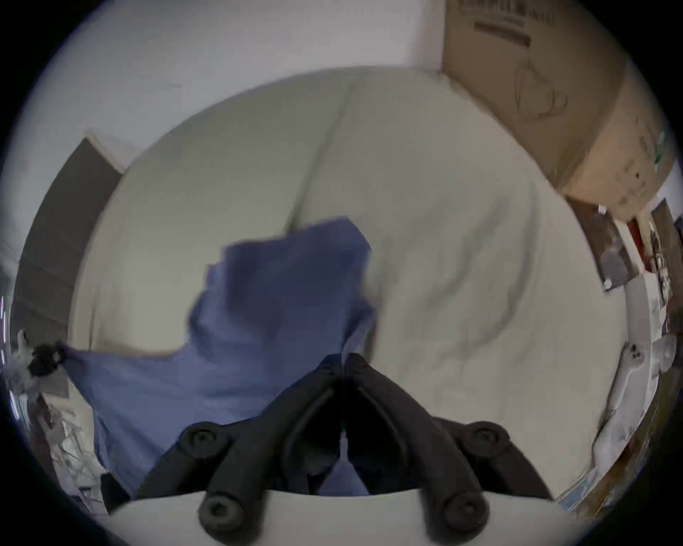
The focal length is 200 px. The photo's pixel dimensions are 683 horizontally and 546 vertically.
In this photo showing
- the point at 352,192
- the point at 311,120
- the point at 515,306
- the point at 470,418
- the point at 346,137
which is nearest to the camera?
the point at 470,418

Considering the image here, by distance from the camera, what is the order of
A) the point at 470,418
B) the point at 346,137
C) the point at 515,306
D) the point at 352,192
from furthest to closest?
the point at 346,137
the point at 352,192
the point at 515,306
the point at 470,418

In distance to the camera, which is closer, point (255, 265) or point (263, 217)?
point (255, 265)

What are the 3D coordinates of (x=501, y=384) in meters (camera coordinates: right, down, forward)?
(0.136, 0.094, 0.119)

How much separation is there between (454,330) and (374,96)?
0.42 metres

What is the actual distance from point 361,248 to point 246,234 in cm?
12.4

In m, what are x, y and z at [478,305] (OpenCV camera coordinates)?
(0.117, 0.027, 0.146)

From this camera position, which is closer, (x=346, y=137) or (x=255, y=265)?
(x=255, y=265)

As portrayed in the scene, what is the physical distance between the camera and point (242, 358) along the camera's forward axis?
146 mm

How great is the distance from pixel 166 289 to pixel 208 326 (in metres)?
0.12

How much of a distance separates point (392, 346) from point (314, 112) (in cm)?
38.2

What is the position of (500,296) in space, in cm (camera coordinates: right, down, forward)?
(14.4, 2.1, 14.5)

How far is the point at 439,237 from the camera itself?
0.17 meters

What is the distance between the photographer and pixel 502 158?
8.04 inches

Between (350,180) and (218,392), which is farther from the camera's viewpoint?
(350,180)

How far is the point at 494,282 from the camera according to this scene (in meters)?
0.15

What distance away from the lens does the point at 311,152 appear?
0.773ft

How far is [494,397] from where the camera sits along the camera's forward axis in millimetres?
116

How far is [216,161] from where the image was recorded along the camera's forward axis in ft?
0.91

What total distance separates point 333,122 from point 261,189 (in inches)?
6.43

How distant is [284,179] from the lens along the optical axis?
222mm

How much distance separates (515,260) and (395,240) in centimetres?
13.0

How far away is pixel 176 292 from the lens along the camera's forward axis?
190 millimetres
